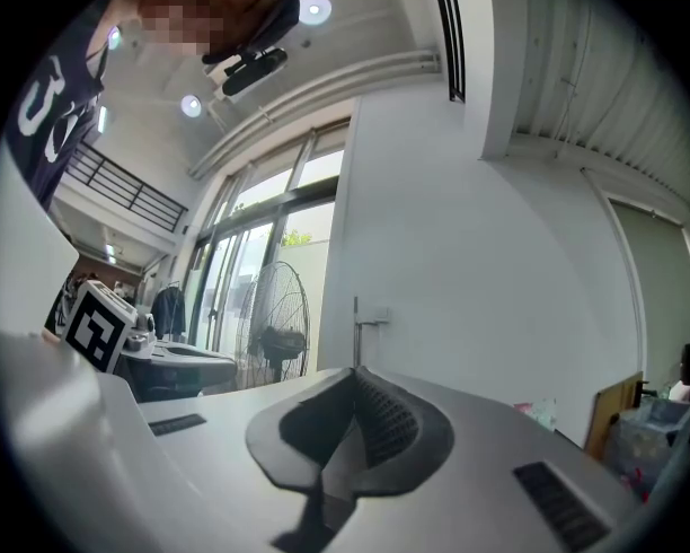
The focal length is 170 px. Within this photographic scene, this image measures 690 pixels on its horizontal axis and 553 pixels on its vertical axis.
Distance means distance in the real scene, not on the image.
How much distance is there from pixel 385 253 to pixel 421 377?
2.454ft

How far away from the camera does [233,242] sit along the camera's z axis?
241.9cm

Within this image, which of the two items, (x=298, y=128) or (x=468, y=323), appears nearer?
(x=468, y=323)

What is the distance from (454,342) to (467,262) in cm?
45.6

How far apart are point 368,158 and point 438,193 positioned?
0.81 metres

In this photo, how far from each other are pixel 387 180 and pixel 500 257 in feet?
3.31

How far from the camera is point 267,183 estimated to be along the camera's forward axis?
2.69 metres

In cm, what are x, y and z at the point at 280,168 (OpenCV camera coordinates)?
(-119.9, -197.0, 273.7)

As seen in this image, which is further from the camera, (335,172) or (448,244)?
(335,172)

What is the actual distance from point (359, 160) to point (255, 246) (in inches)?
66.74

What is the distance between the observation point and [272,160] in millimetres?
3087

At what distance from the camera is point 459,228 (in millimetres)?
916

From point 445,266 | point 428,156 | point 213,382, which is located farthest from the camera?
point 428,156

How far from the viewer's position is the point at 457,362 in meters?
0.69

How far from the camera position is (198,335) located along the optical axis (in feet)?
6.86

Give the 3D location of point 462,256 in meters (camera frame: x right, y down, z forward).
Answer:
(0.682, -0.119, 0.858)

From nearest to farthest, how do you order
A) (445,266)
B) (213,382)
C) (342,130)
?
(213,382) < (445,266) < (342,130)

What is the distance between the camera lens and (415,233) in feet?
3.35

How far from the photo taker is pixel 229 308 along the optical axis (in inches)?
78.23

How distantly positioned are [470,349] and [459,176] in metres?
1.20

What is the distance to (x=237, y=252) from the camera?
230.7 centimetres

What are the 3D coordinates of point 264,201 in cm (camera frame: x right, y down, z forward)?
(-122.0, -113.1, 233.5)

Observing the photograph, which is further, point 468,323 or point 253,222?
point 253,222
